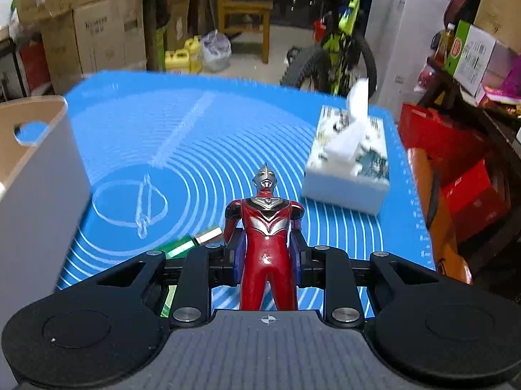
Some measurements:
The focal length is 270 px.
### How wide should I open the fingers to get around the tissue box, in millimeters? Roughly is fine.
about 86 millimetres

### How far apart are the bicycle at column 339, row 44 and the blue mat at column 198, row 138 in real space, point to point, in millimeters? Roughly is fine.
about 705 millimetres

### How far is the bicycle from where the picture was taken, in millimeters? Roughly is fine.
about 837 millimetres

